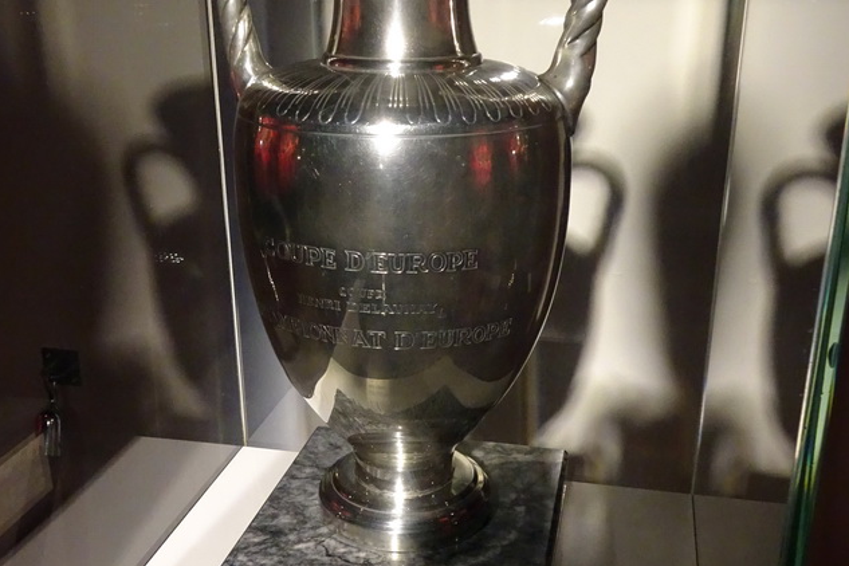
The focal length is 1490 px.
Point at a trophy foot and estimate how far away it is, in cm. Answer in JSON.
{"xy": [408, 506], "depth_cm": 89.6}
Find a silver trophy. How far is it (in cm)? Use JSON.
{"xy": [408, 137], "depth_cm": 75.0}
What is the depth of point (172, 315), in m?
1.02
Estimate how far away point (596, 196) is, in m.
1.06
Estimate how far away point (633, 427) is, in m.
1.13
